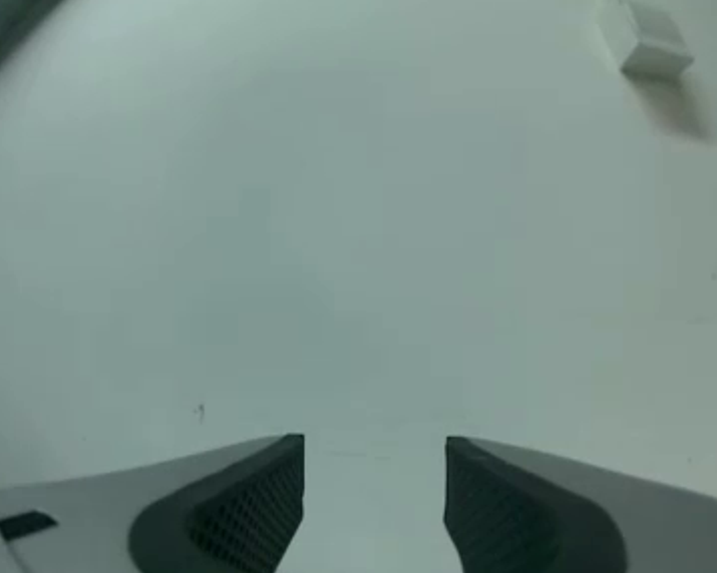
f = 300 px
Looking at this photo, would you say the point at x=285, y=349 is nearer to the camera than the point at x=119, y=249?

yes

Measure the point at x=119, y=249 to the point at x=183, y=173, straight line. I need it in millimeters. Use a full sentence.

The point at x=119, y=249 and the point at x=183, y=173 sit about 130 millimetres from each other.

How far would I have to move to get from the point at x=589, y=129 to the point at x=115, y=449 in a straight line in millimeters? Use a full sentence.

The 3D distance between the point at x=589, y=129 and the point at x=115, y=449 comes to 659 millimetres.

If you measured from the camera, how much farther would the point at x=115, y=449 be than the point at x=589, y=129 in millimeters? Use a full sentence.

Relative to the point at x=589, y=129, the point at x=115, y=449 is further back by 85 millimetres.

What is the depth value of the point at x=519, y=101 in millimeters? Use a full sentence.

The photo places the point at x=519, y=101 at a depth of 240 millimetres.

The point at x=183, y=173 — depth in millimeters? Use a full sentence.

Seen from the camera, the point at x=183, y=173 lies at a depth of 308 millimetres.

